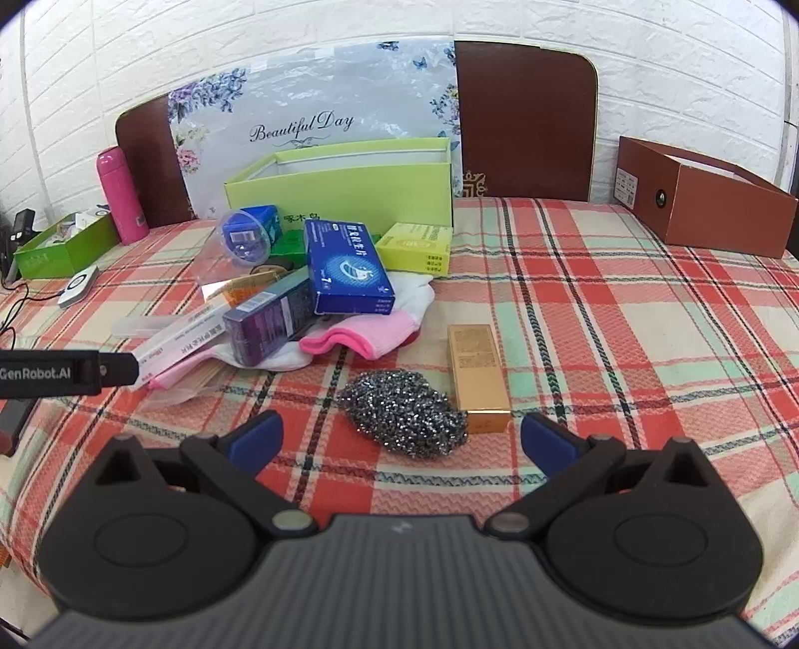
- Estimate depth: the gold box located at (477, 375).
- 9.1 in
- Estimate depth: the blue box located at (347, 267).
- 10.8 in
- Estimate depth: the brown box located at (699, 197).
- 13.2 in
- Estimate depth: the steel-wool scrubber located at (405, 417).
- 7.7 in
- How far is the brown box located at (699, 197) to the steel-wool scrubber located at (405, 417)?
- 17.9 in
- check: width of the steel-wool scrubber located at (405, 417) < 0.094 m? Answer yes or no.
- yes
